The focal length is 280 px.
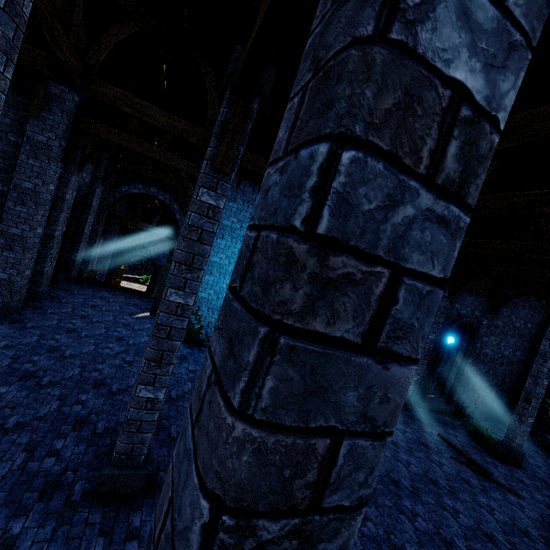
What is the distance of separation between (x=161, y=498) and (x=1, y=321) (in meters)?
11.0

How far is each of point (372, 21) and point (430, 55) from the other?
14cm

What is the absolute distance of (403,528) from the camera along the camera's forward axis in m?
5.80

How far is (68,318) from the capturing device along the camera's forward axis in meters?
10.2

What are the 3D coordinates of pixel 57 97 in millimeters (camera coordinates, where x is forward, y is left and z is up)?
(8414, 6666, 5430)

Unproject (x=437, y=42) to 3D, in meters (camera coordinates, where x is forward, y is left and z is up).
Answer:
(0.56, -0.33, 0.48)

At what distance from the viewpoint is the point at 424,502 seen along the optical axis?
22.4 feet

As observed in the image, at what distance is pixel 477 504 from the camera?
741 cm

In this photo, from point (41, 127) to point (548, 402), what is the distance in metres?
23.7

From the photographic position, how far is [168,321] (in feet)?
14.3

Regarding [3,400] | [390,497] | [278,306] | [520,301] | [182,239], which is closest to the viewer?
[278,306]

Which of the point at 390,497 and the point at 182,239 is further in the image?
the point at 390,497

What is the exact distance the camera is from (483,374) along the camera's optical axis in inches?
540

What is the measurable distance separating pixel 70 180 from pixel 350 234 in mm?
13124

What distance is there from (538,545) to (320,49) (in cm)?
1120

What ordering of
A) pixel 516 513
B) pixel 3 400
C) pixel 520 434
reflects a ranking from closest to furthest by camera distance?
pixel 3 400 → pixel 516 513 → pixel 520 434

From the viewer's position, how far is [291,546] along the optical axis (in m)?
0.66

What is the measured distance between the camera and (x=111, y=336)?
9891 millimetres

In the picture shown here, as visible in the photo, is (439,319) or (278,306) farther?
(439,319)

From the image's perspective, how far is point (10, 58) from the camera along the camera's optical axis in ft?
11.3

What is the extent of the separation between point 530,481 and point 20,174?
1973 cm

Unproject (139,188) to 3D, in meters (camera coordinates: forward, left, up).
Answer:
(17.28, 8.51, 5.43)

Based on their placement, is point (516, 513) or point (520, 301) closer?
point (516, 513)
